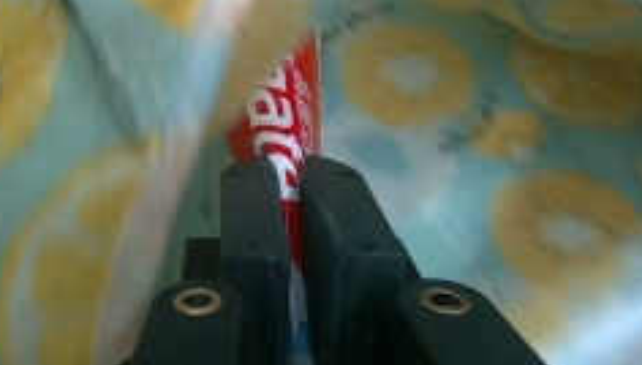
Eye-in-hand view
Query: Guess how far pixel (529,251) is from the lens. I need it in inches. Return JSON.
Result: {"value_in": 7.3}
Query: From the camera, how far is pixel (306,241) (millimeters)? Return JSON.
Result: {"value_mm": 95}
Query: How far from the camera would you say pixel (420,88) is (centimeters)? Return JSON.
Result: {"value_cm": 21.1}
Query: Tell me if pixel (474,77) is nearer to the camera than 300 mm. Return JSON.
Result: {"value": true}
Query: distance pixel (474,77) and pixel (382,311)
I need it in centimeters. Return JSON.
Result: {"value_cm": 15.4}
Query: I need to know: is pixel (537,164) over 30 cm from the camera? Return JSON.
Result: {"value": false}
